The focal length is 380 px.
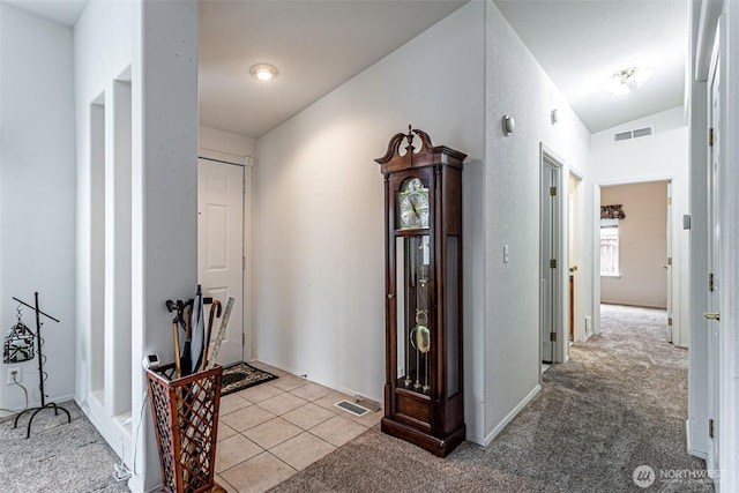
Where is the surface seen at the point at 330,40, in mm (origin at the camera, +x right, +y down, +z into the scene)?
(-258, -1369, 2500)

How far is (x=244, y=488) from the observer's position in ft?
6.02

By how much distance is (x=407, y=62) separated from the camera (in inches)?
102

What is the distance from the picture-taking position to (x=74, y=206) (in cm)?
287

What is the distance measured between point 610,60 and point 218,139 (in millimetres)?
3604

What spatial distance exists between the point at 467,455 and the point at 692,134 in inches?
86.1

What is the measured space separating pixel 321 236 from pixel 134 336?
169cm

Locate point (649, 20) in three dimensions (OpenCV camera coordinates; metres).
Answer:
(1.93, -1.56, 2.59)

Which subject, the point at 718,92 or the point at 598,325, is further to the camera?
the point at 598,325

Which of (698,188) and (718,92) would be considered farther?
(698,188)

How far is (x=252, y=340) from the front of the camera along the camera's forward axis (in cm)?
401

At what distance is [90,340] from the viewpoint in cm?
254

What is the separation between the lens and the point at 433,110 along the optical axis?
2.42 meters

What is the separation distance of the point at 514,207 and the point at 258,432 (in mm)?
2275

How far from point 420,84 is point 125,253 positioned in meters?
2.08

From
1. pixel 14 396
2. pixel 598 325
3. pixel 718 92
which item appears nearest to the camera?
pixel 718 92

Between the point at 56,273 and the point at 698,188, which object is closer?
the point at 698,188

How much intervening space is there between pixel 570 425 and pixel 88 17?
4238 millimetres

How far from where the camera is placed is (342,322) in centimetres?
308

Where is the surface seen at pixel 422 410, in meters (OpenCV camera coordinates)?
(0.31, 0.95, 2.18)

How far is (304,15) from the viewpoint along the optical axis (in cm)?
225

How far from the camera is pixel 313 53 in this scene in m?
2.62

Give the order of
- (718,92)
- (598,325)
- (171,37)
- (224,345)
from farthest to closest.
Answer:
(598,325) → (224,345) → (171,37) → (718,92)
